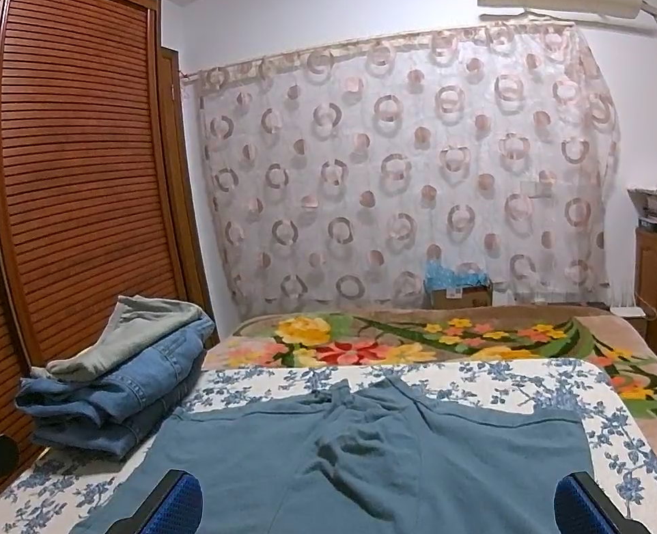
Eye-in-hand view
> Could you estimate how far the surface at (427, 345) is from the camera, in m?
1.189 m
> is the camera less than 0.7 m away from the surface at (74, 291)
no
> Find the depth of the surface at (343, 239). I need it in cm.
223.3 cm
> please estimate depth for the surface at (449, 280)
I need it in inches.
79.1 in
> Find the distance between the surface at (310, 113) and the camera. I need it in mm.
2193 mm
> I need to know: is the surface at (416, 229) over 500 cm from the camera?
no
